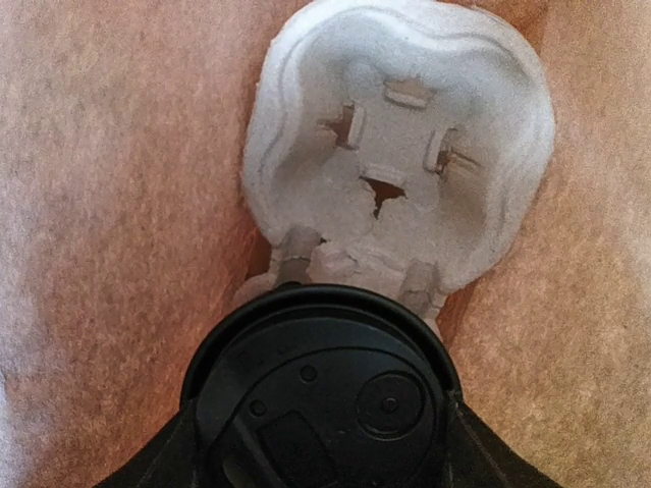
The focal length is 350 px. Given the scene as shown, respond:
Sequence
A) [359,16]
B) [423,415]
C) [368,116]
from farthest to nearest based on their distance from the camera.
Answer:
[368,116], [359,16], [423,415]

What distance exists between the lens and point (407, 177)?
0.395 feet

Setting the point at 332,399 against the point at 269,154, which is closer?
the point at 332,399

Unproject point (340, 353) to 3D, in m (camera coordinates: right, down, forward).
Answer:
(0.004, 0.025, 0.078)

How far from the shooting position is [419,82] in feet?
0.342

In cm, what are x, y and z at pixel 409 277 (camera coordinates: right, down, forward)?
(2.9, 1.2, 12.0)

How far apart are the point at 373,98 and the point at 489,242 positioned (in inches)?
2.53

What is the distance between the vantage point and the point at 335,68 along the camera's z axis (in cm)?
10.4

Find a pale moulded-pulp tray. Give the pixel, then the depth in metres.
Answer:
(408, 153), 0.117 metres

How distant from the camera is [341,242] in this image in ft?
0.402

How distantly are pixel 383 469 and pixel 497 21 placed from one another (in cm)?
13.2

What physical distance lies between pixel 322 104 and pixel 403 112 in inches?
1.09

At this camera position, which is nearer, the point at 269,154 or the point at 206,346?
the point at 206,346

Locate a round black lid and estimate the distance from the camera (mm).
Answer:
(321, 392), 76 mm

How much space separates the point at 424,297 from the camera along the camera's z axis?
11.8 centimetres

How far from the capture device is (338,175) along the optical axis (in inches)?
4.78

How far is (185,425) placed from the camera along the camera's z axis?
7.3 centimetres

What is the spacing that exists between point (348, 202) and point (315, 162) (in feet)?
0.060

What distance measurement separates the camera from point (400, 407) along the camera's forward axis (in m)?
0.075
